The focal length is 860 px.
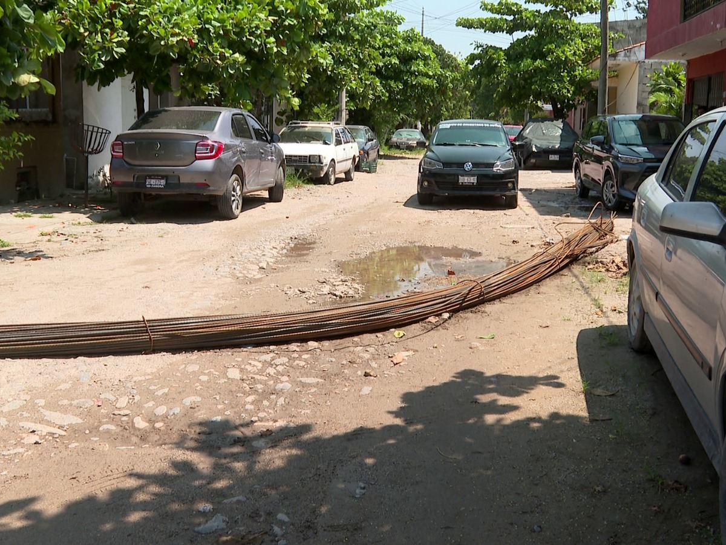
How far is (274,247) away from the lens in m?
10.5

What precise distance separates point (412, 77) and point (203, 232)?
24788 millimetres

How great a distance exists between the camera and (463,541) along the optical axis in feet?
11.3

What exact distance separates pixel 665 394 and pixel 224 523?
2855 mm

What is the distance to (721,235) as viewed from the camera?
340 cm

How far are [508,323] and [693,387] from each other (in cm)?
309

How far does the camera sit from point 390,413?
4929mm

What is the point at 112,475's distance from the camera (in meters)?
4.06

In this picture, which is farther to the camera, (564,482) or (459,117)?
(459,117)

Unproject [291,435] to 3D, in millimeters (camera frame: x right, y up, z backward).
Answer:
(-384, -869, -4608)

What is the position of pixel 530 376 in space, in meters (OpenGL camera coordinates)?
(1.08, -0.68, -5.56)

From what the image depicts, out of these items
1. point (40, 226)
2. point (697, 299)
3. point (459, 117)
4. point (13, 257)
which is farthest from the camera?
point (459, 117)

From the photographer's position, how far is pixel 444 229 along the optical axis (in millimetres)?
12337

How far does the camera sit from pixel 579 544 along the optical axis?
3409 millimetres

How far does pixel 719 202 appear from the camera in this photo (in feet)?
13.0

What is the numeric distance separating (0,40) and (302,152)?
11.9 m

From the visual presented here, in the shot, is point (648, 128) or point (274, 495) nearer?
point (274, 495)

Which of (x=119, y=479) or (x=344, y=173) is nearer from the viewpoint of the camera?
(x=119, y=479)

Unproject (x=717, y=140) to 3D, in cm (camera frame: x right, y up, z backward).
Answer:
(183, 68, -443)

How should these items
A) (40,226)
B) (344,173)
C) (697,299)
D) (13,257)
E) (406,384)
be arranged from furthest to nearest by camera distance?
(344,173)
(40,226)
(13,257)
(406,384)
(697,299)

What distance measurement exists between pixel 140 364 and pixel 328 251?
4857 millimetres

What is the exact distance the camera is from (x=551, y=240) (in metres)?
11.3

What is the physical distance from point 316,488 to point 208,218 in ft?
32.2
